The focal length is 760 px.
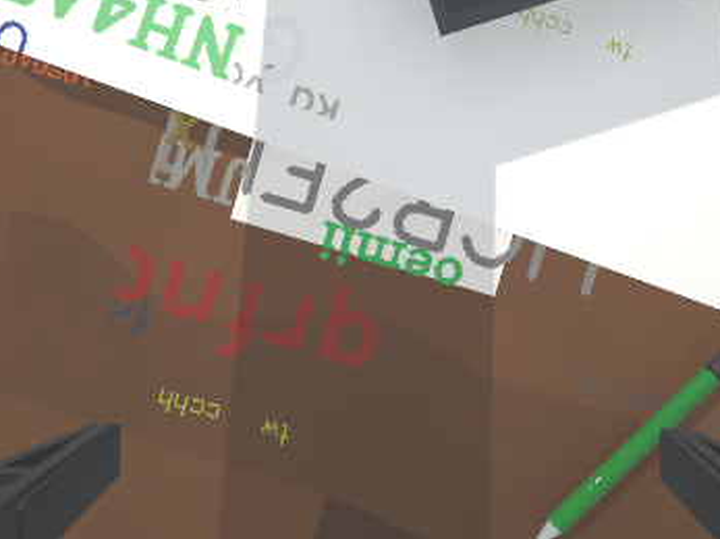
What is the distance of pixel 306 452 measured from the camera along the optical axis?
291mm

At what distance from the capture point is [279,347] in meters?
0.287

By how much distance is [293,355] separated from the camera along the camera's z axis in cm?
28.7

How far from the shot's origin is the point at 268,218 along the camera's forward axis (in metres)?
0.282

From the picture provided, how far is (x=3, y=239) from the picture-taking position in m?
0.286

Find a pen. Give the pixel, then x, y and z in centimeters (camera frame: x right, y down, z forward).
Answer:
[638, 446], at (10.2, 6.5, 27.9)

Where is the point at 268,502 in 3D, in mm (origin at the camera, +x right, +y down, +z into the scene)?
(-34, 87, 293)

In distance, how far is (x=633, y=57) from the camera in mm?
271

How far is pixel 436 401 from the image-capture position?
287 mm

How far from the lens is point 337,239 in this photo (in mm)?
282

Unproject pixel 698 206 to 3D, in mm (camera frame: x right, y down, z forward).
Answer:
(126, -23, 276)

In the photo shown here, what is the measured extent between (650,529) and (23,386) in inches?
9.47
